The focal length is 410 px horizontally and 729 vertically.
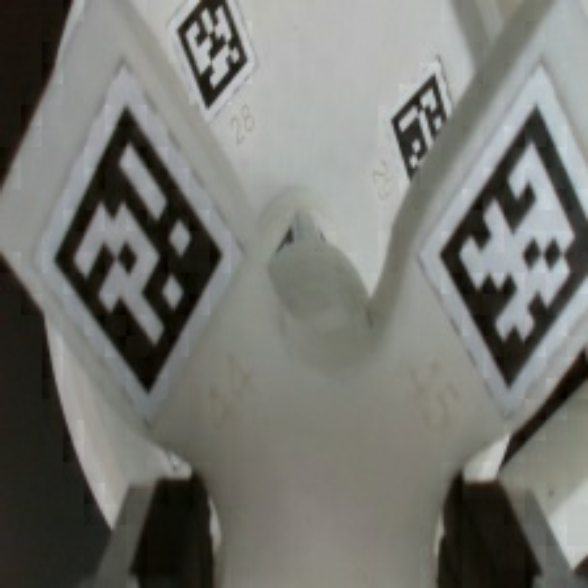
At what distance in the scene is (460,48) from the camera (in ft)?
0.561

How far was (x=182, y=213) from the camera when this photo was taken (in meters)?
0.061

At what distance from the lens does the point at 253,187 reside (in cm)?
17.6

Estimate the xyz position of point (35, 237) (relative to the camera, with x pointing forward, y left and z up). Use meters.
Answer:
(0.061, 0.038, 0.004)

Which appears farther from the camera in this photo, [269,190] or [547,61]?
[269,190]

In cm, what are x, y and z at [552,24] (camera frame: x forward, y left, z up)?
(5.5, -3.4, 2.0)

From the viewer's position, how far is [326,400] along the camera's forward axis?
7.0 cm

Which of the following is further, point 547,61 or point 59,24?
point 59,24

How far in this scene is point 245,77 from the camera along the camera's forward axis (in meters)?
0.169

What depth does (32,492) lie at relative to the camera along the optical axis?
195 mm

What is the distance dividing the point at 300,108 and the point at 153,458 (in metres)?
0.111

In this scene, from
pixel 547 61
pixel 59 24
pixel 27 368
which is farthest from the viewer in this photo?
pixel 27 368

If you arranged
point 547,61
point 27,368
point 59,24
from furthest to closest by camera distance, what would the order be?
point 27,368 → point 59,24 → point 547,61

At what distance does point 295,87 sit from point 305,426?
0.381ft

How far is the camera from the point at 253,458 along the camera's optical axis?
0.238 feet

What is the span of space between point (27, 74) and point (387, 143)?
0.484ft

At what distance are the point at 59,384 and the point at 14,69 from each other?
0.073 metres

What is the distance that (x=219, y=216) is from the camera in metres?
0.062

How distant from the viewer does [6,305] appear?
18.0 cm

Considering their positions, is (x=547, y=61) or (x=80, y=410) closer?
(x=547, y=61)

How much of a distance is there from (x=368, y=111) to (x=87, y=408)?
138mm

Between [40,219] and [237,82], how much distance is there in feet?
0.385

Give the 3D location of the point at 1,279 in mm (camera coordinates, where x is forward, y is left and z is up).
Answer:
(178, 128, 2)
